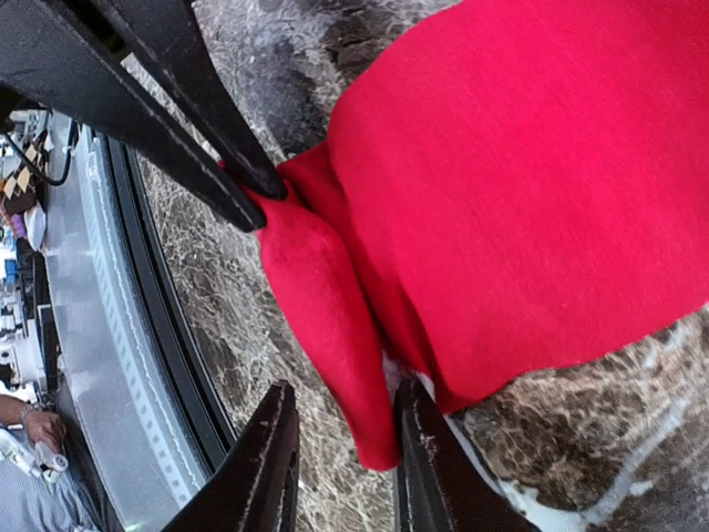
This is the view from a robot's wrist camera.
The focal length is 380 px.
The distance between the lens and point (122, 182) is 8.6 inches.
Seen from the camera, of point (238, 392) and point (422, 53) the further one is point (238, 392).
Point (177, 252) is at a depth of 6.6 inches.
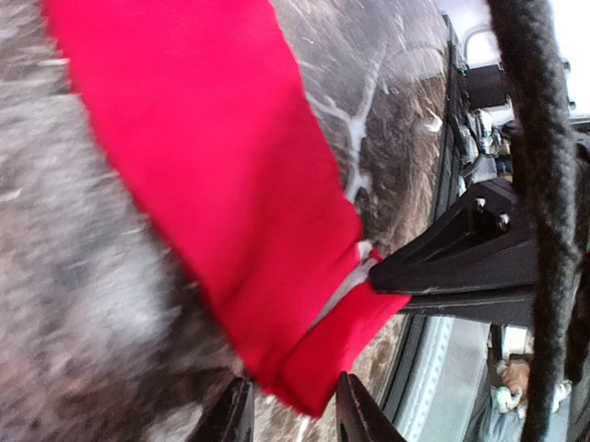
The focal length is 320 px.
The distance between the lens and point (432, 94) is 10.6 inches.
Seen from the camera, of point (369, 110) and point (386, 69) the further one is point (386, 69).
Point (311, 422) is at a depth of 4.8 inches.
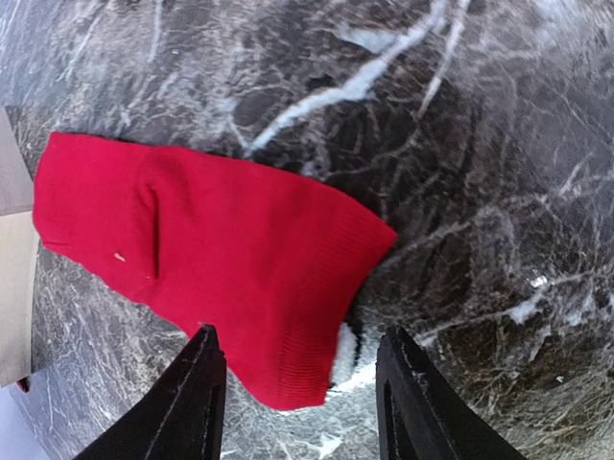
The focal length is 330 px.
The distance between the lens and point (559, 243) is 2.9 inches.
Seen from the camera, of point (527, 364) and point (137, 390) the further one is point (137, 390).
Point (110, 43) is at a depth of 5.4 inches.
